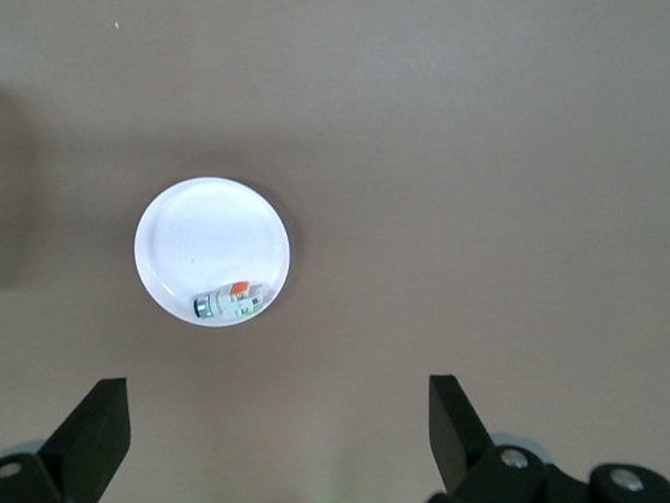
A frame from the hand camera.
Is the plate at [211, 234]'s width under 10 centimetres? No.
